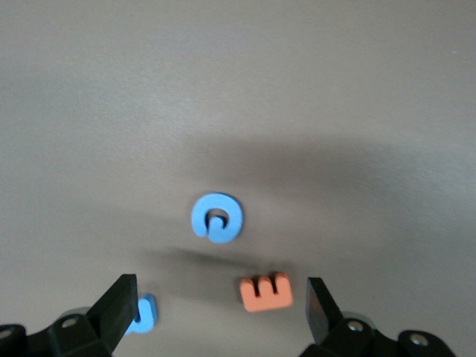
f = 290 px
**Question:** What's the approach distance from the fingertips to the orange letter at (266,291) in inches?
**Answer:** 0.8 inches

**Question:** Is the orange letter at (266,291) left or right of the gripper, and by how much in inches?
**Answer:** 1.1 inches right

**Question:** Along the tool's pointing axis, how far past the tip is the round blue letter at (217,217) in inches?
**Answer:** 0.9 inches

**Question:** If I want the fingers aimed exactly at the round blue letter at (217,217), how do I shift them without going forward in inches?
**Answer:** 0.2 inches left and 1.5 inches up

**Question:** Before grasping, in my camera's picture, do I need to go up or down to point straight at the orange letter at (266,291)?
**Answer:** down

